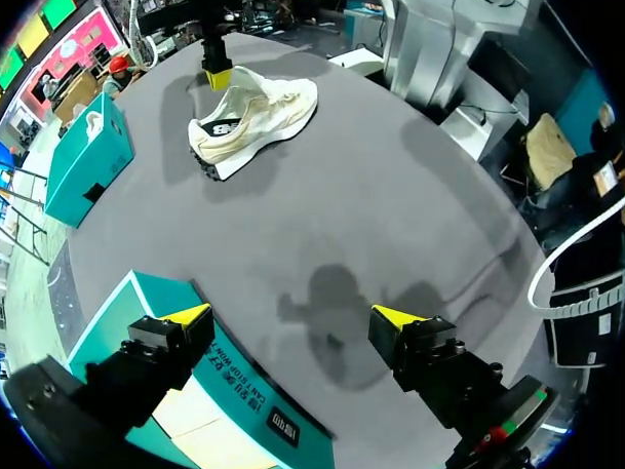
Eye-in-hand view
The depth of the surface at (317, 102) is 42.9 centimeters.
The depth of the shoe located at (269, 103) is 31.1 centimeters.
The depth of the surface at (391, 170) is 37.4 centimeters.
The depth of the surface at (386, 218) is 34.8 centimeters.
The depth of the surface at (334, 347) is 29.1 centimeters.
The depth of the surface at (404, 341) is 7.1 centimeters.
